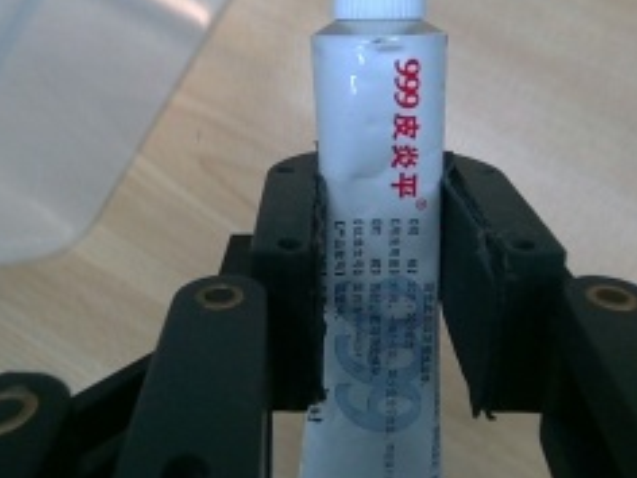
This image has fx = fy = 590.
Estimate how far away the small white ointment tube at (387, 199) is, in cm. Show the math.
Real size ≈ 1.8 cm
Edge pixels: (328, 199), (439, 200)
Size in the image = √((439 − 328)² + (200 − 199)²) = 111 px
Depth = focal length × real size / size in the image = 590 × 1.8 / 111 = 9.6 cm
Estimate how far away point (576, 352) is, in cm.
6.5
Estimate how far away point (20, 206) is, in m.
0.191
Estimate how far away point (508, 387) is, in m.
0.077
